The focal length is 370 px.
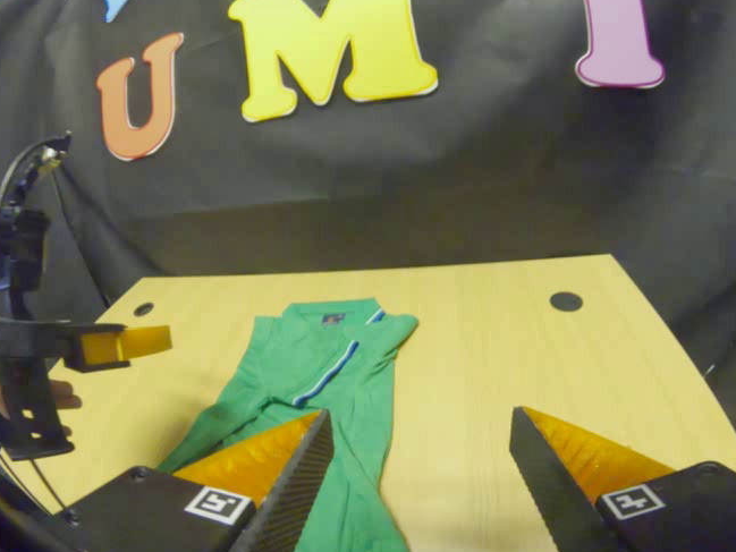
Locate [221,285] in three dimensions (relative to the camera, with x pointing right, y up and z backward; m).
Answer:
(-0.331, -0.026, -0.772)

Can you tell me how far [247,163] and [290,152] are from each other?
9.3 cm

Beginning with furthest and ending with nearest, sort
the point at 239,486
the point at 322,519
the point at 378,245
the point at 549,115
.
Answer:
1. the point at 378,245
2. the point at 549,115
3. the point at 322,519
4. the point at 239,486

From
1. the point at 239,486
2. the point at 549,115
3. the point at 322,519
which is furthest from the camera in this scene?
the point at 549,115

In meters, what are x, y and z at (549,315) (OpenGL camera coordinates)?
(0.272, -0.072, -0.496)

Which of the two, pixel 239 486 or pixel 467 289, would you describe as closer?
pixel 239 486

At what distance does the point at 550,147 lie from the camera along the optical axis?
48.6 centimetres

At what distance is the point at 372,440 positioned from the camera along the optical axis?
37.0 centimetres

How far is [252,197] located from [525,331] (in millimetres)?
548

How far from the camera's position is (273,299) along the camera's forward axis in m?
0.682

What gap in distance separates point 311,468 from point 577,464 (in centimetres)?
9.5

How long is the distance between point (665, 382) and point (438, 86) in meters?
0.577

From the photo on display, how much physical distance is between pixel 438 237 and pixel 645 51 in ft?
1.735

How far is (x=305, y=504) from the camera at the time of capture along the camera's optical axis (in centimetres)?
10.6

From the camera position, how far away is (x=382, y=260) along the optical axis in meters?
0.699

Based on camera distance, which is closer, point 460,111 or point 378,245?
point 460,111

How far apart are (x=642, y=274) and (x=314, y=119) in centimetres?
68.9

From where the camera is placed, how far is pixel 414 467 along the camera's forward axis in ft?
1.090

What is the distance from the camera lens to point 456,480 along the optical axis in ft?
1.008

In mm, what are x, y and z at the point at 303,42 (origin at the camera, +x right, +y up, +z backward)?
(-126, 436, -482)

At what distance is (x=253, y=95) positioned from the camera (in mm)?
552

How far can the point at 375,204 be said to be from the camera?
0.623m
